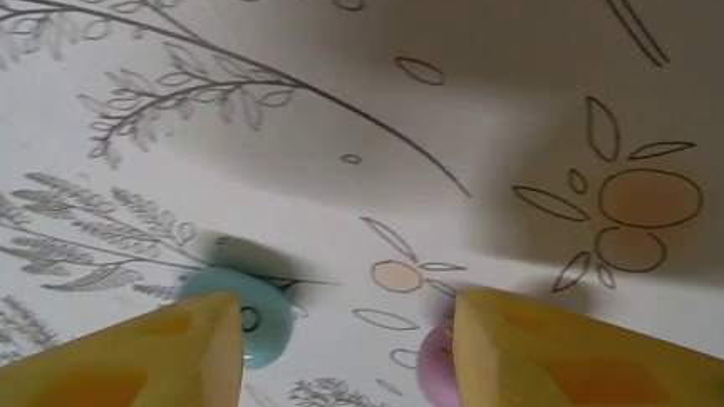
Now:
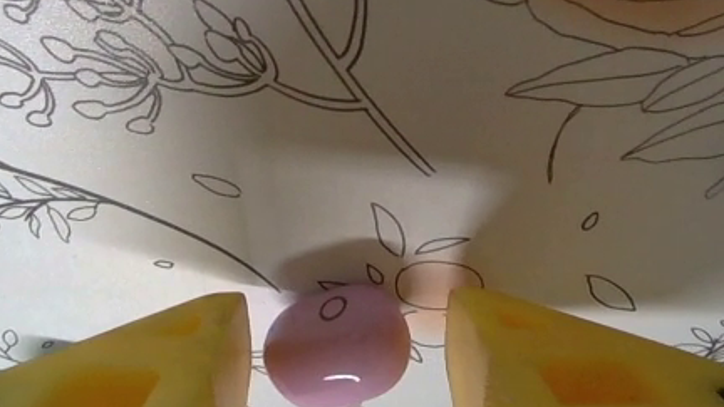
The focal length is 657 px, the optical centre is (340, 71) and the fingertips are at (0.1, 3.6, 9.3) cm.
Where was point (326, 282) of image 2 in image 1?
[521, 188]
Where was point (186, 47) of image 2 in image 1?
out of view
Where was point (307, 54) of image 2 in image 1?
out of view
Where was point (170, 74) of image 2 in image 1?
out of view
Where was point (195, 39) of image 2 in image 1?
out of view
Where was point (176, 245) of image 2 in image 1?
[368, 138]
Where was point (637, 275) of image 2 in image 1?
out of view
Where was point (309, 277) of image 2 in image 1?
[504, 181]
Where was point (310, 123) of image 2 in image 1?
out of view
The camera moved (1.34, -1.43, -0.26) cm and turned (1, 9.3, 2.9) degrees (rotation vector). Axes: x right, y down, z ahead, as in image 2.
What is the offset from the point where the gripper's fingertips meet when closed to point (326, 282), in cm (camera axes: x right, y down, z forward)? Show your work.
Match in image 1: (521, 188)
Lens distortion: small
Without the rotation = (521, 188) rotated by (-1, -9.3, -2.9) degrees = (416, 190)
Disparity in y = 190 − 282 = -92 px
Pixels from centre = 190 − 71 = 119 px
Depth = (focal length × move down − pixels from centre × move ahead) ÷ disparity = (657 × (-1.43) − 119 × (-0.26)) ÷ (-92) = (-939.51 − (-30.94)) ÷ (-92) = -908.57 ÷ (-92) = 9.9 cm
Right of the camera = (x − centre x) × depth ÷ focal length = (326 − 340) × 9.9 ÷ 657 = -0.2 cm
Down from the camera = (y − centre y) × depth ÷ focal length = (282 − 71) × 9.9 ÷ 657 = 3.2 cm
From the fingertips = (right, down, depth) − fingertips = (-0.2, 3.2, 9.9) − (0.1, 3.6, 9.3) = (-0.3, -0.4, 0.6) cm
Between the fingers? maybe
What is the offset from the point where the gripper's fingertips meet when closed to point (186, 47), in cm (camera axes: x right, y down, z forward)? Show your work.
Match in image 1: out of view, so can't triangulate
Depth ≈ 7.8 cm
Right of the camera = (x − centre x) × depth ÷ focal length = (186 − 340) × 7.8 ÷ 657 = -1.8 cm
Down from the camera = (y − centre y) × depth ÷ focal length = (47 − 71) × 7.8 ÷ 657 = -0.3 cm
From the fingertips = (right, down, depth) − fingertips = (-1.8, -0.3, 7.8) − (0.1, 3.6, 9.3) = (-1.9, -3.9, -1.5) cm
Between the fingers? no
